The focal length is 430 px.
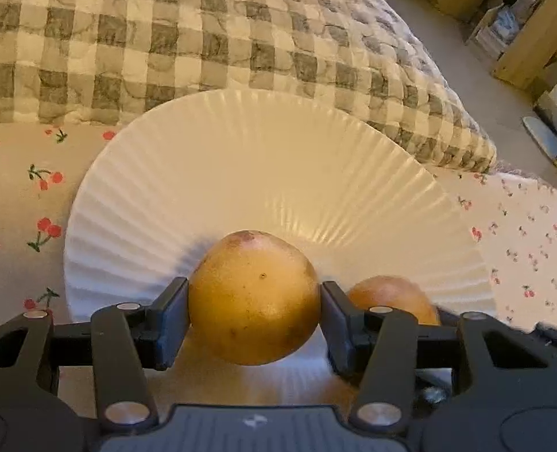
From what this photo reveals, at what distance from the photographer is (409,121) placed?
30.4cm

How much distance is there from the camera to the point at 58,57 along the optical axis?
19.0cm

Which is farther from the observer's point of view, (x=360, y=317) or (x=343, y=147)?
(x=343, y=147)

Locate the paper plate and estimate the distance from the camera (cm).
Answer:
(267, 166), 22.3 cm

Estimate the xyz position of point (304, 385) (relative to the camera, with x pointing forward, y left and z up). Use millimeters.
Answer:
(180, -12, -70)

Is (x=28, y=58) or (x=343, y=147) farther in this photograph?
(x=343, y=147)

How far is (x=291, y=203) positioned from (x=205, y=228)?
5.2 centimetres

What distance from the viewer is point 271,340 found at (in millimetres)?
139

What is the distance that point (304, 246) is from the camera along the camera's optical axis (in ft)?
0.748

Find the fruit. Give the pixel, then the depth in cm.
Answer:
[254, 297], 13.8 cm

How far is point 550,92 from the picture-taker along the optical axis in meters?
1.626

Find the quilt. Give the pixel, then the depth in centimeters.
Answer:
[95,28], 19.5 centimeters

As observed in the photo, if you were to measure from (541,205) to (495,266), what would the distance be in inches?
6.05

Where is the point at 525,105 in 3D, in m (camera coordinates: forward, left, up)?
(1.635, -1.117, 0.514)

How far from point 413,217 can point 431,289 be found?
44 mm

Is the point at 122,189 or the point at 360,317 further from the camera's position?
the point at 122,189

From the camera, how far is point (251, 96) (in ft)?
0.724

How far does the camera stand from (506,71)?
163.3 centimetres

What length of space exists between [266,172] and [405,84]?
0.149m

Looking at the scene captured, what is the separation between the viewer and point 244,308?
0.450ft
